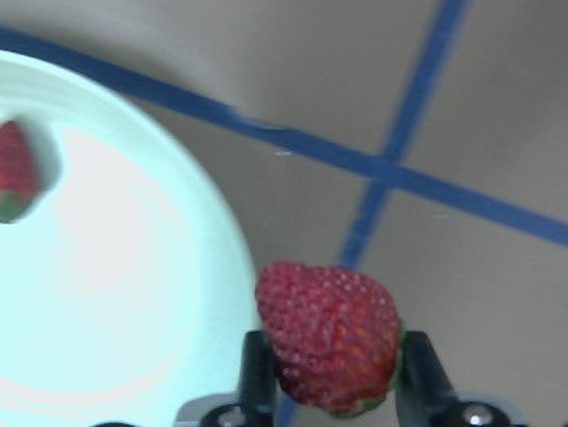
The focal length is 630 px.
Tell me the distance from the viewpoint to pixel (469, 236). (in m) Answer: about 0.259 meters
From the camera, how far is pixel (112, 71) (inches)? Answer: about 9.5 inches
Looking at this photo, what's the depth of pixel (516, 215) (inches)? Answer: about 10.0 inches
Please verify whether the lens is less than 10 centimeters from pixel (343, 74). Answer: no
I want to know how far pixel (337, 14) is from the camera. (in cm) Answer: about 22.8 centimeters
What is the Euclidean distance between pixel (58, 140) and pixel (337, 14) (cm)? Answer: about 11.8 centimeters
